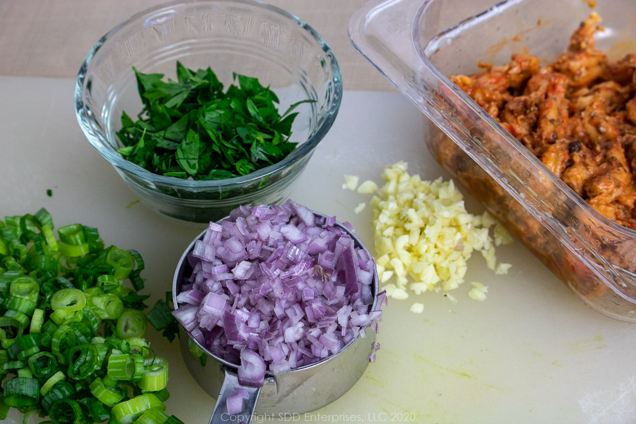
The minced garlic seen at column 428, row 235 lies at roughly 35.5 cm from the camera.
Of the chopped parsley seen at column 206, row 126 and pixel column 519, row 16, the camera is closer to the chopped parsley seen at column 206, row 126.
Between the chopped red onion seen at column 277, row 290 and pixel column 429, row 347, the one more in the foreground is the chopped red onion seen at column 277, row 290.
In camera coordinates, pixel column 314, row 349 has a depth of 30.0 cm.
